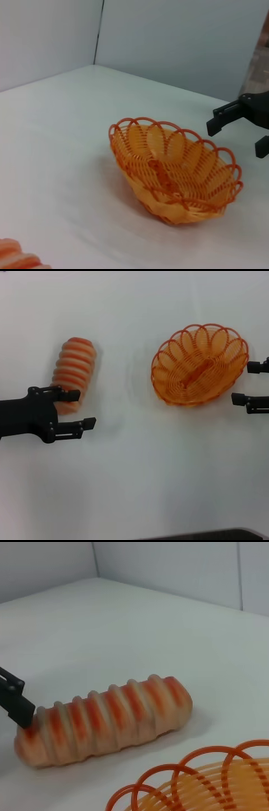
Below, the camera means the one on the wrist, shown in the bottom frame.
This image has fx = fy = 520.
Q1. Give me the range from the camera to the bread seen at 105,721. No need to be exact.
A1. 41 centimeters

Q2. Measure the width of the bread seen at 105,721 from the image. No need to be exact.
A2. 5 centimeters

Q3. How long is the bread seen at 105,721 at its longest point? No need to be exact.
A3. 15 centimeters

